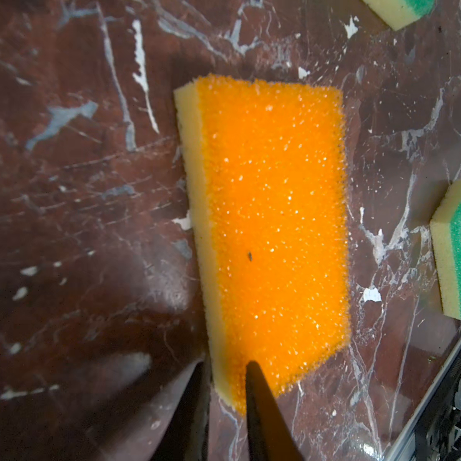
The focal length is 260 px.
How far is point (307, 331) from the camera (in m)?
0.111
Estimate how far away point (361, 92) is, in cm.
15.5
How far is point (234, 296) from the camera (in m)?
0.090
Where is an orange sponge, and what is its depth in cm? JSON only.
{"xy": [275, 223], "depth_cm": 9.6}
